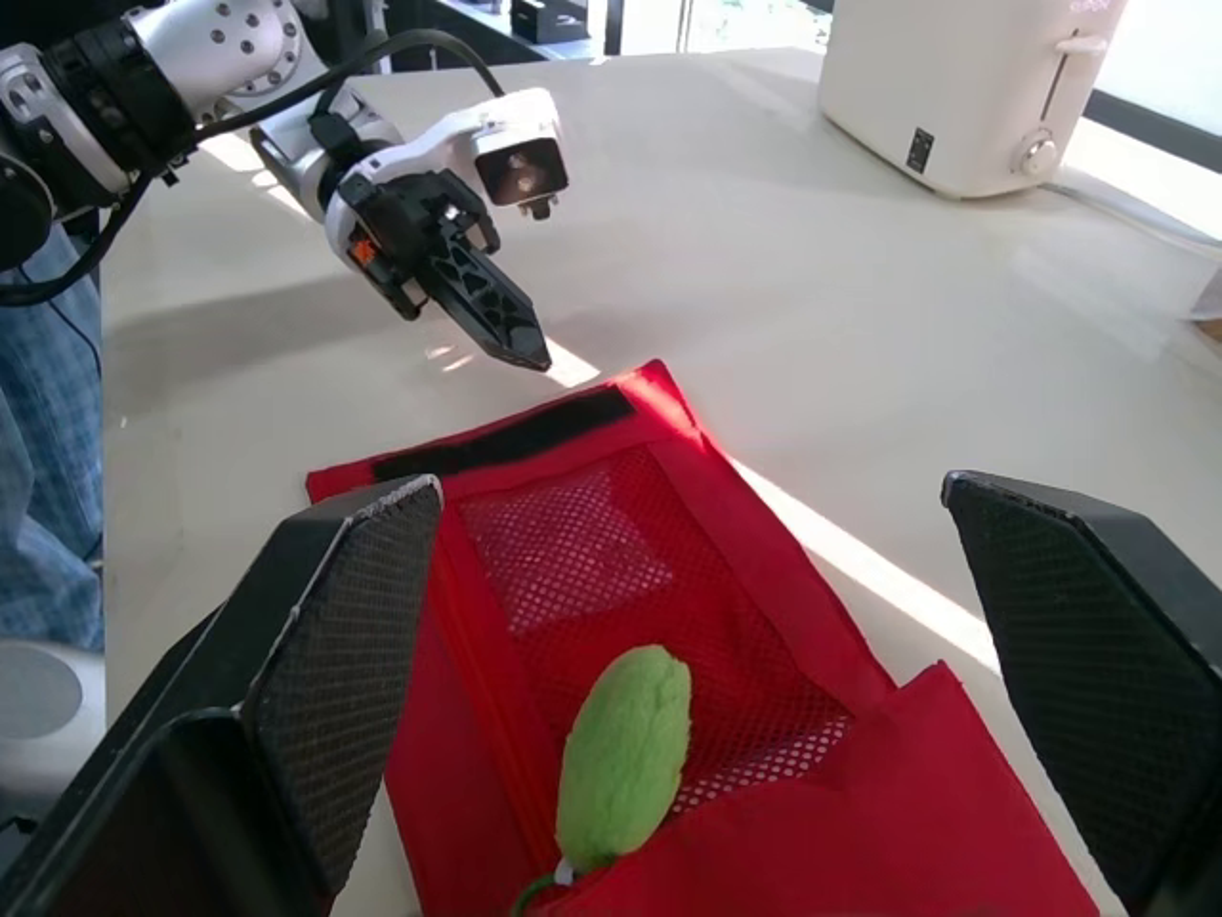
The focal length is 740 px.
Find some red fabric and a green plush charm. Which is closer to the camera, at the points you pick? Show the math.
Red fabric: at (621, 539), depth ≈ 30.9 cm
Green plush charm: at (625, 749), depth ≈ 18.9 cm
Depths: 18.9 < 30.9
Closer: green plush charm
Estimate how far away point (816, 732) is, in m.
0.24
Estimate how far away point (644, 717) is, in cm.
19.3
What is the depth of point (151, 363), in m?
0.39
